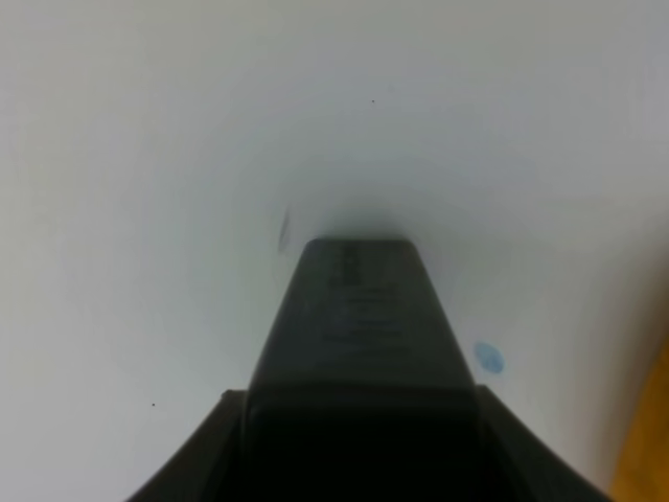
What depth does the camera see the spot at pixel [41, 476] at?
about 20.5 centimeters
need distance the spot at pixel [163, 185] to the spot at pixel [125, 95]
about 2.6 centimeters
50 centimeters — is the spot at pixel [187, 387] closer than that to the camera? Reply YES or NO.
YES
